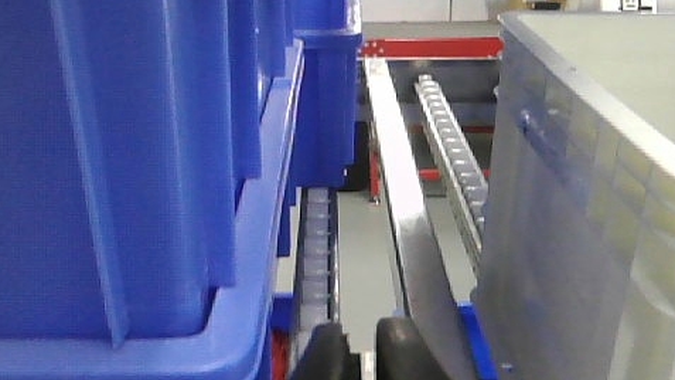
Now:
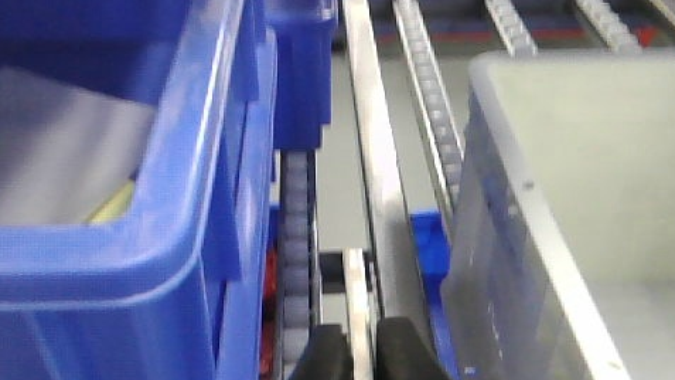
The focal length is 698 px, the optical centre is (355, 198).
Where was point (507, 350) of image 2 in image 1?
[551, 281]
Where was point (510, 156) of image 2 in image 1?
[546, 63]
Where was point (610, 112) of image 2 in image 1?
[646, 77]
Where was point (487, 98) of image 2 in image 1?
[519, 38]
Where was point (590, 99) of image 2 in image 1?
[624, 61]
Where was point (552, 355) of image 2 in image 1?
[608, 210]
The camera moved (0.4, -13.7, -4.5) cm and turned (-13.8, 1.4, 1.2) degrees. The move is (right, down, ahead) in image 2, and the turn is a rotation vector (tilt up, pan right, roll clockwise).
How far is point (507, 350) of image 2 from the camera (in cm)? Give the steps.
Same point in image 1: (551, 281)
Lens distortion: small
With the camera's turn undone = (551, 281) rotated by (13.8, -1.4, -1.2) degrees = (533, 108)
Shift in y = 108 - 350 = -242 px
Pixels from centre = 108 - 198 = -90 px
Depth = (focal length · move down - pixels from centre · move ahead) / shift = (698 · (-13.7) - (-90) · (-4.5)) / (-242) = (-9562.6 - 405) / (-242) = -9967.6 / (-242) = 41.2 cm
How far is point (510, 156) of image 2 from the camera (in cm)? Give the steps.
Same point in image 1: (546, 63)
Lens distortion: small
With the camera's turn undone = (546, 63) rotated by (13.8, -1.4, -1.2) degrees = (538, -126)
Shift in y = -126 - 156 = -282 px
Pixels from centre = -126 - 198 = -324 px
Depth = (focal length · move down - pixels from centre · move ahead) / shift = (698 · (-13.7) - (-324) · (-4.5)) / (-282) = (-9562.6 - 1458) / (-282) = -11020.6 / (-282) = 39.1 cm
